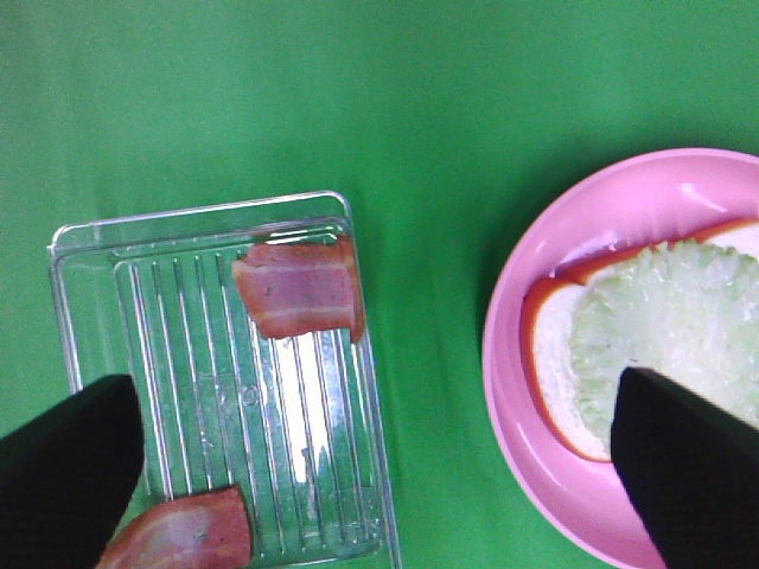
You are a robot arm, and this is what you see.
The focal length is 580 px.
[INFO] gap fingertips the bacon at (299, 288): 19 cm
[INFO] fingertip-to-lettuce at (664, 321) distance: 22 cm
